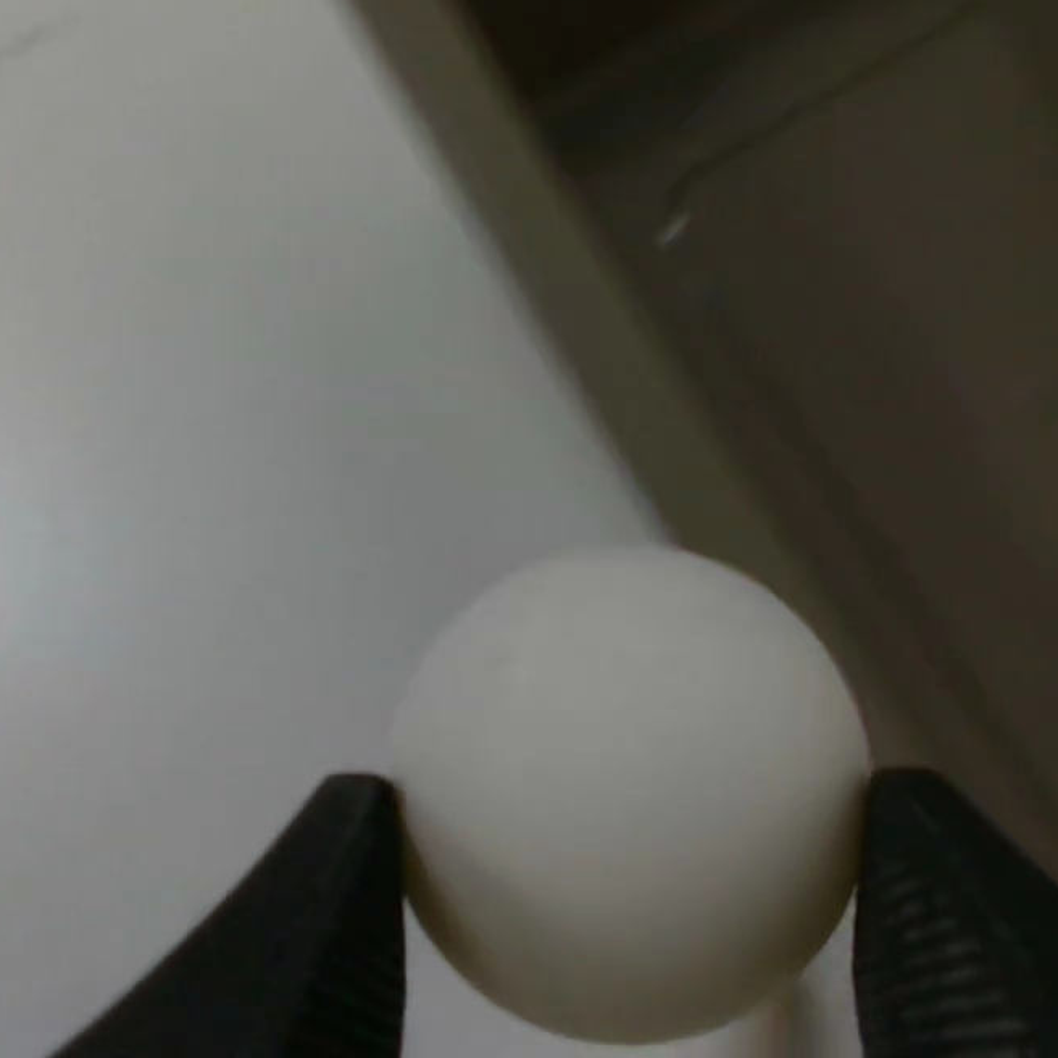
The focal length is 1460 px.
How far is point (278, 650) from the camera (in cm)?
29.2
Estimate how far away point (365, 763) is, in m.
0.287
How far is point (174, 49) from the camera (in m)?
0.325
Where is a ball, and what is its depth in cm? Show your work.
Pixel: (631, 762)
Endpoints: (405, 828), (868, 761)
Size in the image = √((868 − 405)² + (828 − 761)²) = 468 px
True size ≈ 3.8 cm
Depth = focal length × true size ÷ size in the image = 1460 × 3.8 ÷ 468 = 11.9 cm
